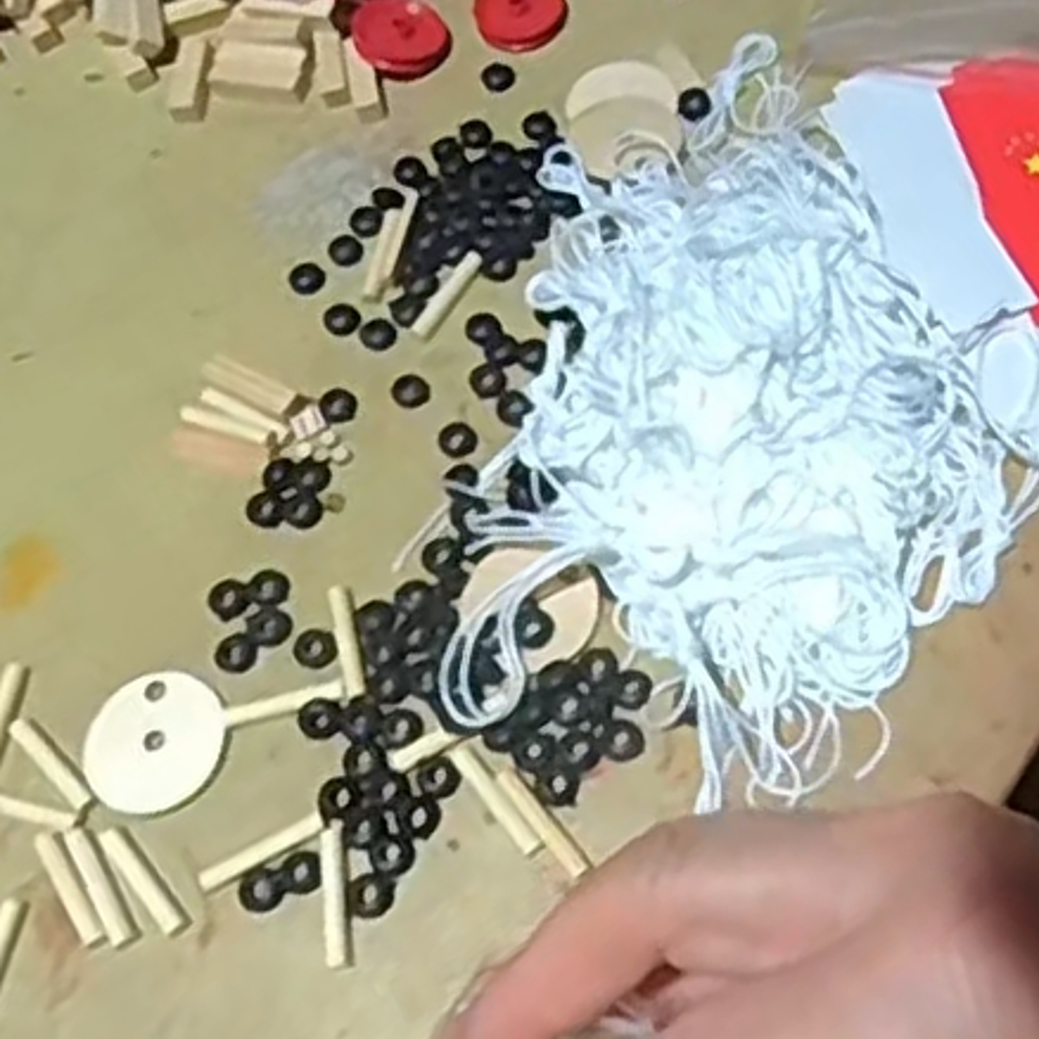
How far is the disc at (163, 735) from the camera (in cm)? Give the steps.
Endpoints: (82, 743), (226, 743)
Real span ≈ 3.5 cm
Span in pixels = 226 − 82 = 144 px
Focal length ≈ 1390 px
Distance = focal length × real span ÷ span in pixels = 1390 × 3.5 ÷ 144 = 33.8 cm
